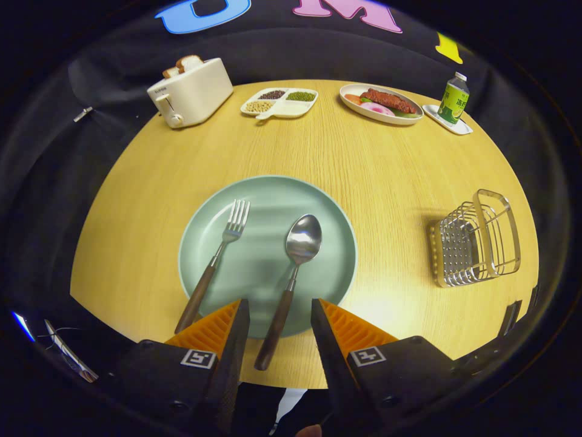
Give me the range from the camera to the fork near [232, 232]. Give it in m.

About 0.239 m.

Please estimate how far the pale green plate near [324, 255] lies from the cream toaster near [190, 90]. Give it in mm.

About 449 mm.

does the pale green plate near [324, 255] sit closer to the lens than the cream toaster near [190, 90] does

Yes.

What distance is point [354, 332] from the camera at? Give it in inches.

About 3.6 in.

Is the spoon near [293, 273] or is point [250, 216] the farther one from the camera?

Point [250, 216].

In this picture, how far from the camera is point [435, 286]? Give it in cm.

About 19.1 cm.

